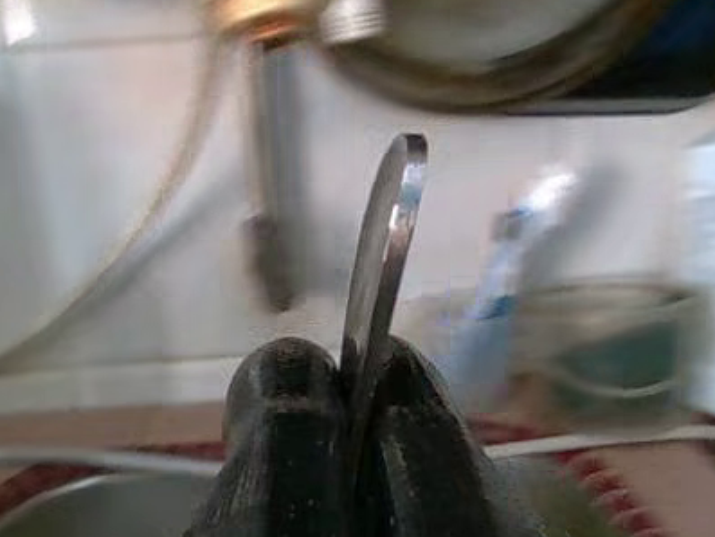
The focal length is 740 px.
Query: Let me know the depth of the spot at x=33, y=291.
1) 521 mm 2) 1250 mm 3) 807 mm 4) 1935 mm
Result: 1) 521 mm
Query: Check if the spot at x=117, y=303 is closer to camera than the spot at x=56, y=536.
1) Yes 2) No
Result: 2) No
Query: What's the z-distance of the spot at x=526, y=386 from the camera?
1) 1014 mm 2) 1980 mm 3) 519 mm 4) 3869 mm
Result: 3) 519 mm
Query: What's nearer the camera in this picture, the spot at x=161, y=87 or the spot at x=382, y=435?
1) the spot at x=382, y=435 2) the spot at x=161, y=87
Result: 1) the spot at x=382, y=435
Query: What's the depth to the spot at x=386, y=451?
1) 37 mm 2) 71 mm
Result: 2) 71 mm
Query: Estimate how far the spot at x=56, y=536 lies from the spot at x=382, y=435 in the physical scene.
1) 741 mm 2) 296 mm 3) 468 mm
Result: 3) 468 mm
